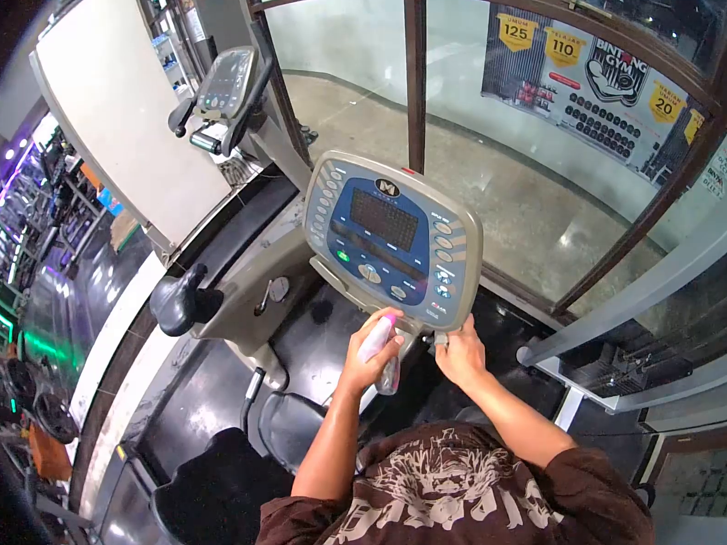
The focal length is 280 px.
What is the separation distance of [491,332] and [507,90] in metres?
2.22

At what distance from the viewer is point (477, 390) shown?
437 millimetres

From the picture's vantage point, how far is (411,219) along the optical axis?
403mm

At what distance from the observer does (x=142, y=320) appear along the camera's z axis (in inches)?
64.90

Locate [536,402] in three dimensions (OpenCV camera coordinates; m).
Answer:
(1.007, 0.785, 1.329)

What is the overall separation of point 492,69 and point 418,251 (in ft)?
8.55

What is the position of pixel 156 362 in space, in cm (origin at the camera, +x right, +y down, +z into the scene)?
(-170.7, 70.9, 176.7)

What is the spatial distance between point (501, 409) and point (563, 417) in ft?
4.31

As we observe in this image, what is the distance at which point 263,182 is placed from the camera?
6.292 ft

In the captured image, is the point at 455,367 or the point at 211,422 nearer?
the point at 455,367

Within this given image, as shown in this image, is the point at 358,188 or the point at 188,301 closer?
the point at 358,188

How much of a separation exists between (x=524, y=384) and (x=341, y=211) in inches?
60.50

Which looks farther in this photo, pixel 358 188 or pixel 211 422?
pixel 211 422

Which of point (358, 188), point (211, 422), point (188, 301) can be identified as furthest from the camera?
point (211, 422)

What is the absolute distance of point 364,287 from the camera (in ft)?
1.77

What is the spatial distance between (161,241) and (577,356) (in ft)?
8.31

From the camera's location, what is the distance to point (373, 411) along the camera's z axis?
4.311 ft

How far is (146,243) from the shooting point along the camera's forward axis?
1.80 m

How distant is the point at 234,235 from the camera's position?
177.7 cm

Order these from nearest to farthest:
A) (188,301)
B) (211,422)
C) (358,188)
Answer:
(358,188), (188,301), (211,422)

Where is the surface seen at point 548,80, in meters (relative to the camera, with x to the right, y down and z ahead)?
(1.539, -1.709, 1.648)

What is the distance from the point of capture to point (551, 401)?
126.1cm

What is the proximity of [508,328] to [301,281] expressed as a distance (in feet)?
4.04
